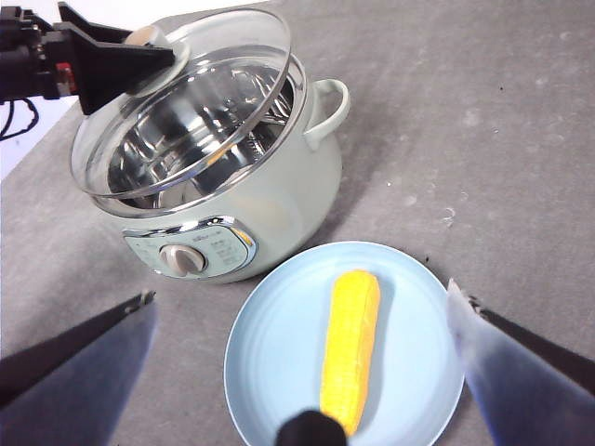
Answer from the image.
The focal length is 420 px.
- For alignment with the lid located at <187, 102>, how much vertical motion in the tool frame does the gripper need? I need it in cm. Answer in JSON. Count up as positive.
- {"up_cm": 2.6}
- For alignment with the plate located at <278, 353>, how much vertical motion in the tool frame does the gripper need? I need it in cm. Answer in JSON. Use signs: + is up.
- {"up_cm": -17.3}
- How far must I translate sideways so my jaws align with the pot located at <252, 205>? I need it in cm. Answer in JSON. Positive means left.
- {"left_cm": 4.4}
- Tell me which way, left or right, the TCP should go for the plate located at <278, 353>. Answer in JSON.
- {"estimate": "left"}
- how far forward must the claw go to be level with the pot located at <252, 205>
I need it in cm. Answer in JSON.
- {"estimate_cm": 22.2}
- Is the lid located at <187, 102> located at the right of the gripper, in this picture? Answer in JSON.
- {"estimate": false}
